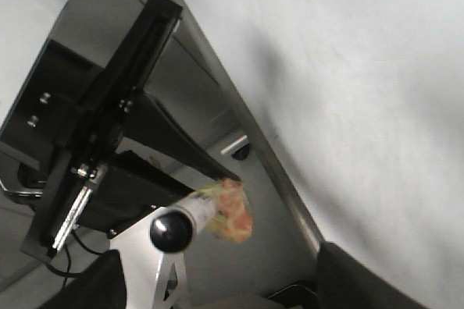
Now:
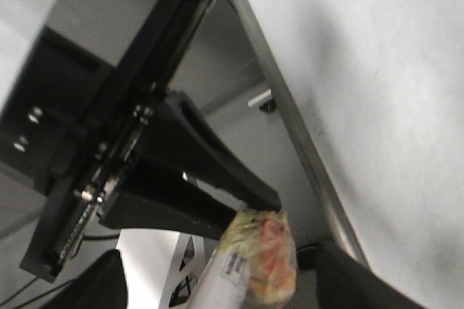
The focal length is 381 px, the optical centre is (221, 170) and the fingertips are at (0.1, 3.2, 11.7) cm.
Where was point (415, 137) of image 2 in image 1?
[340, 118]
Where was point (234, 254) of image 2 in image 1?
[201, 193]
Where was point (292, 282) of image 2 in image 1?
[249, 223]
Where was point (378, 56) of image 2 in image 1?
[307, 62]
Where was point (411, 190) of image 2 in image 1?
[343, 161]
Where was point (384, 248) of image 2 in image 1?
[333, 219]
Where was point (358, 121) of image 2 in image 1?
[300, 118]
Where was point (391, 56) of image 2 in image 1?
[315, 60]
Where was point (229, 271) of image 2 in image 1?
[196, 197]
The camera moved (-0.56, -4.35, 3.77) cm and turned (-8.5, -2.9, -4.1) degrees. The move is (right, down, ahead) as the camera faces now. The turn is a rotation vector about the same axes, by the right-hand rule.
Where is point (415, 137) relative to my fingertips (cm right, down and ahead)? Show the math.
Match in image 1: (340, 118)
Lens distortion: small
Corrected for the turn = (340, 118) rotated by (8.5, 2.9, 4.1) degrees = (371, 67)
Parallax in y = 67 - 137 = -70 px
Pixels from centre = 67 - 170 = -103 px
Depth = (focal length × move down - pixels from centre × move ahead) / parallax = (381 × (-4.35) - (-103) × 3.77) / (-70) = (-1657.35 - (-388.31)) / (-70) = -1269.04 / (-70) = 18.1 cm
Right of the camera = (x - centre x) × depth / focal length = (415 - 221) × 18.1 / 381 = 9.2 cm
Down from the camera = (y - centre y) × depth / focal length = (137 - 170) × 18.1 / 381 = -1.6 cm
From the fingertips = (right, down, depth) - fingertips = (9.2, -1.6, 18.1) - (0.1, 3.2, 11.7) = (9.1, -4.8, 6.4) cm
Between the fingers? no
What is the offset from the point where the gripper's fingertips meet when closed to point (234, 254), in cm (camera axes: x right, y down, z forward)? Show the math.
Match in image 1: (201, 193)
Lens distortion: small
Corrected for the turn = (201, 193) rotated by (8.5, 2.9, 4.1) degrees = (221, 136)
Parallax in y = 136 - 254 = -118 px
Pixels from centre = 136 - 170 = -34 px
Depth = (focal length × move down - pixels from centre × move ahead) / parallax = (381 × (-4.35) - (-34) × 3.77) / (-118) = (-1657.35 - (-128.18)) / (-118) = -1529.17 / (-118) = 13.0 cm
Right of the camera = (x - centre x) × depth / focal length = (234 - 221) × 13.0 / 381 = 0.4 cm
Down from the camera = (y - centre y) × depth / focal length = (254 - 170) × 13.0 / 381 = 2.9 cm
From the fingertips = (right, down, depth) - fingertips = (0.4, 2.9, 13.0) - (0.1, 3.2, 11.7) = (0.3, -0.3, 1.3) cm
Between the fingers? maybe
